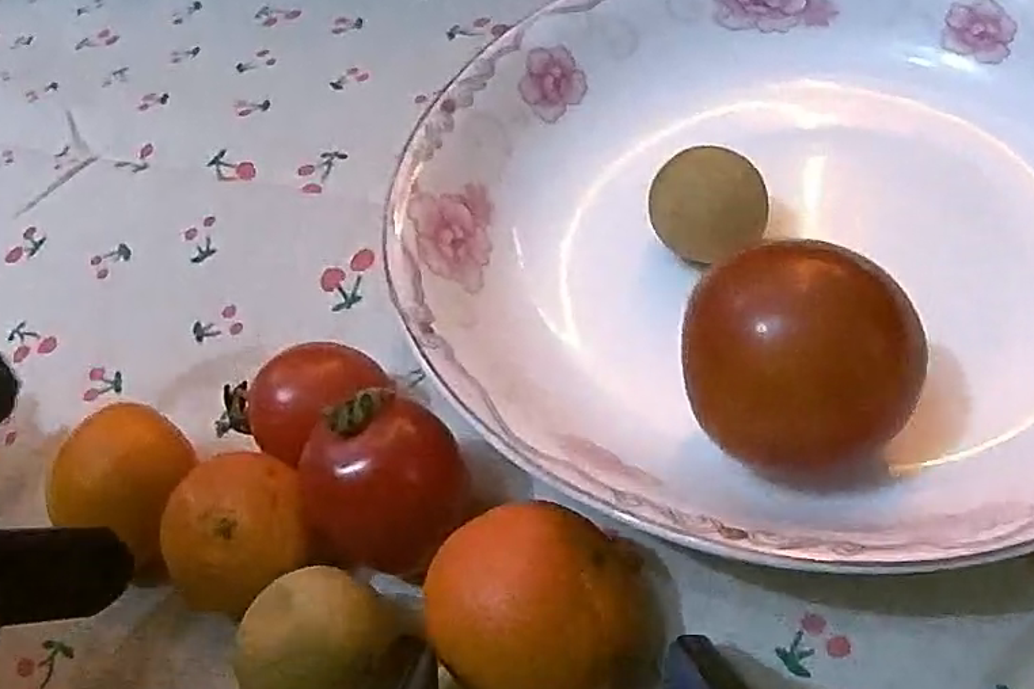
The large orange at (539, 611) is the target; the vertical direction the floral plate at (451, 221) needs to travel in the image is down.
Horizontally in the image, the big red tomato at (803, 357) is, relative to the floral plate at (451, 221), to the right.
Toward the large orange at (539, 611), the big red tomato at (803, 357) must move in the image in this vertical direction: down.
